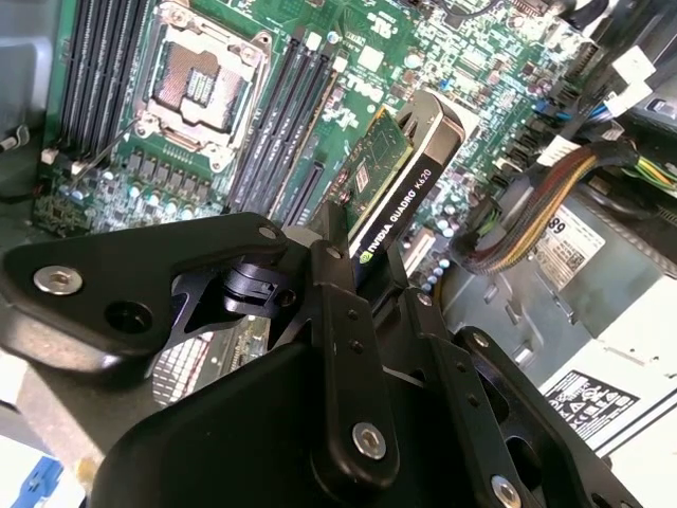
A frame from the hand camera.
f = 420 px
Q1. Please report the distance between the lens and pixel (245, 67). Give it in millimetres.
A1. 271 mm

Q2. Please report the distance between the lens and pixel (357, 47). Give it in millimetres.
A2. 271 mm

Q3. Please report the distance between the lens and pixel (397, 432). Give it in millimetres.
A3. 77 mm

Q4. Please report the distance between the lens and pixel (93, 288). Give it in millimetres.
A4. 68 mm

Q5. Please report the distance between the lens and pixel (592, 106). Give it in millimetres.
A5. 240 mm

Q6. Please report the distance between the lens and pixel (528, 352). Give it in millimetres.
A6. 245 mm

